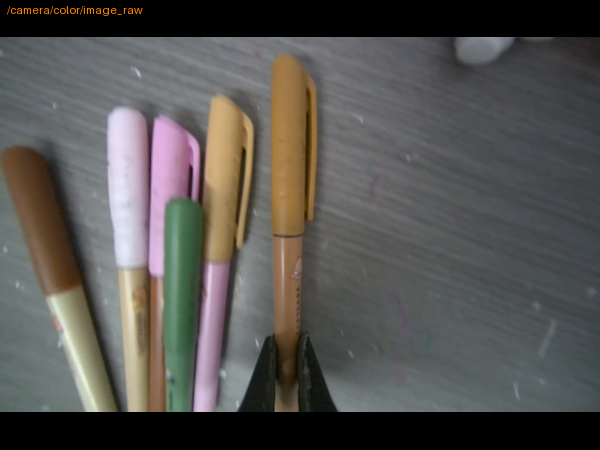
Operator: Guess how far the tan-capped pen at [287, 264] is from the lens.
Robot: The tan-capped pen at [287, 264] sits about 3.2 inches away.
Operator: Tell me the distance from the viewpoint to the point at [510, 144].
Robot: About 3.2 inches.
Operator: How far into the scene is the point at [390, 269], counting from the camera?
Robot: The point at [390, 269] sits about 3.6 inches away.
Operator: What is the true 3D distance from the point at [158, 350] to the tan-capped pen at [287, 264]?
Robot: Just about 2.8 inches.
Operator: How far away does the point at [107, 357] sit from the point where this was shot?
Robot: It's roughly 4.3 inches from the lens.
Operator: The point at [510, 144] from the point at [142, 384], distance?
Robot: They're about 7.3 inches apart.
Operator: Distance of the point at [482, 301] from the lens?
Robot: About 3.6 inches from the camera.
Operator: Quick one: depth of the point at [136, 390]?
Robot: Estimated at 3.9 inches.
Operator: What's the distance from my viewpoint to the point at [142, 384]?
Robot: 3.9 inches from the camera.
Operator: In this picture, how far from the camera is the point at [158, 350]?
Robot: The depth is 3.7 inches.
